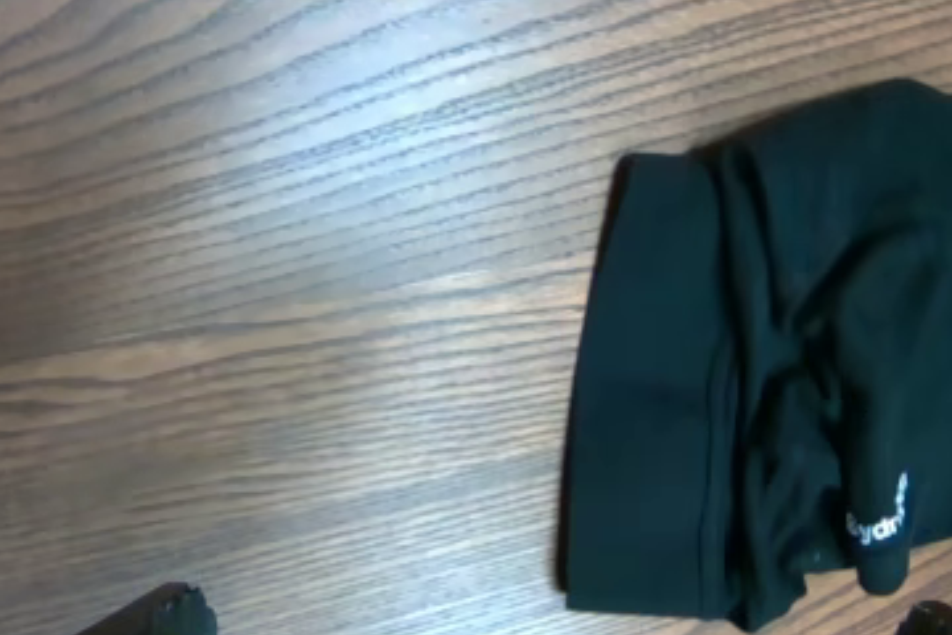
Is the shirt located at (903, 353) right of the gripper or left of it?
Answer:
Right
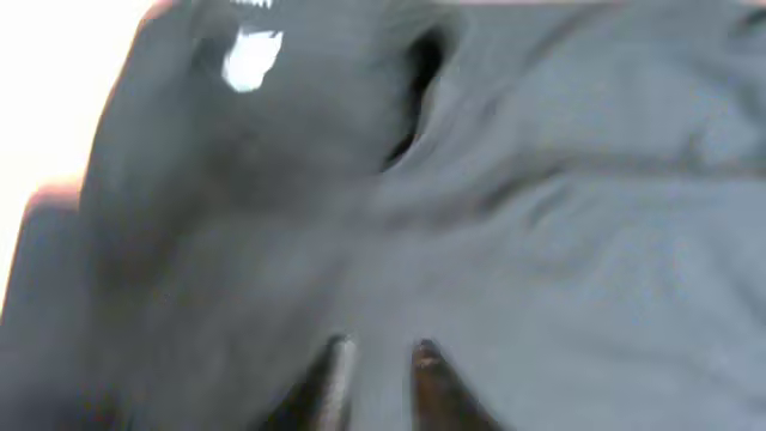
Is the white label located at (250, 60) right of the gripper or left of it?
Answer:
Left
